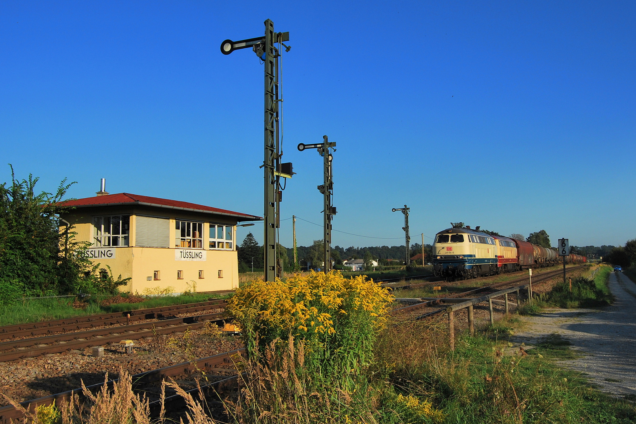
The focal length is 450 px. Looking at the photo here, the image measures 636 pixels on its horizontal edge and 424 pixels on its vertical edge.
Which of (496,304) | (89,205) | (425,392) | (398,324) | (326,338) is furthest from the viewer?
(89,205)

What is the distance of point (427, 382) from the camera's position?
17.0 feet

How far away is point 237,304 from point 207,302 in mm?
14433

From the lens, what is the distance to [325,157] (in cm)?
1891

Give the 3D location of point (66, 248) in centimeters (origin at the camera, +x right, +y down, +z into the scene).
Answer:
(-1048, 153, 1856)

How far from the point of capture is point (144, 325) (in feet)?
37.8

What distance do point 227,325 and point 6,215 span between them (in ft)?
39.1

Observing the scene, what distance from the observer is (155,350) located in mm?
8562

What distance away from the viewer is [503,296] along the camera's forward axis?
18.0 m

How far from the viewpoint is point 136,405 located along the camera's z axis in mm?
3094

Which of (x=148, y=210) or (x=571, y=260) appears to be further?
(x=571, y=260)

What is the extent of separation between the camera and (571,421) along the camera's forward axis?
4.19 metres

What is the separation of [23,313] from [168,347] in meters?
7.88

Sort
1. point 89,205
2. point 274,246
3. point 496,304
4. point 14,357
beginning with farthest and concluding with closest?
point 89,205
point 496,304
point 274,246
point 14,357

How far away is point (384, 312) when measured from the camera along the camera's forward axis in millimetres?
4711

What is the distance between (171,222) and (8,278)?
7.91 metres

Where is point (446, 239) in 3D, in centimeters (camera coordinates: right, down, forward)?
(839, 179, 2923)

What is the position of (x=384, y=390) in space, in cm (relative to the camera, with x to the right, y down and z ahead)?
(70, 187, 470)

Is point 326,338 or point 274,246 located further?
point 274,246

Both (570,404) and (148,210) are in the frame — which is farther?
(148,210)

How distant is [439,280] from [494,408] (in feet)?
90.3

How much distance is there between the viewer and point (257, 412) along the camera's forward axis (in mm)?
3436

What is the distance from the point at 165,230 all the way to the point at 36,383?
16632 millimetres
